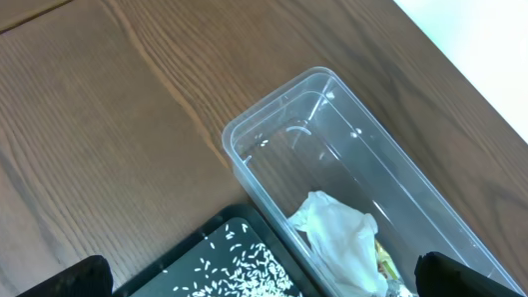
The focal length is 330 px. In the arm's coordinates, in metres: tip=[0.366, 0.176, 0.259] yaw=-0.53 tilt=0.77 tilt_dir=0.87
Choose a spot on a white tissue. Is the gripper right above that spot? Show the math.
White tissue: pixel (340, 229)
Where the gripper would land: (221, 259)
Gap right in the image ~ 0.128 m
Gap up in the image ~ 0.032 m
Image right, in the arm's axes = (cos(yaw), sin(yaw)) = (cos(-0.53), sin(-0.53)) = (0.863, -0.506)
Image up, in the arm's axes = (-sin(yaw), cos(yaw)) = (0.506, 0.863)
Move = gap right * image right + gap up * image up = 0.128 * (0.863, -0.506) + 0.032 * (0.506, 0.863) = (0.127, -0.037) m
New position = tip + move = (0.366, 0.176) + (0.127, -0.037) = (0.493, 0.139) m
Distance to move = sqrt(0.127**2 + (-0.037)**2) = 0.132 m
Lined up (within 0.02 m)? 0.132 >= 0.02, so no
